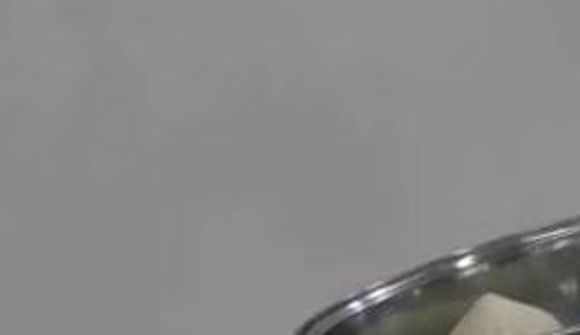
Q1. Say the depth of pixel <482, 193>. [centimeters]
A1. 72.4

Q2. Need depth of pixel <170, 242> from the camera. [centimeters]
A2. 68.0

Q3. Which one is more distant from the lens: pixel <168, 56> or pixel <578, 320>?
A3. pixel <168, 56>

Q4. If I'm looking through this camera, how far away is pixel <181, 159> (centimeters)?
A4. 68.2

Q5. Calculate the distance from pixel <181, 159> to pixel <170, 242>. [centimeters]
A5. 7.8

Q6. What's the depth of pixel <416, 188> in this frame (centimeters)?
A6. 71.5

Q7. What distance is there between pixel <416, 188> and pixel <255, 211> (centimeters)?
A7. 15.6

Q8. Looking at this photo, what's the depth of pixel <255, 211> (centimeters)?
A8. 69.2

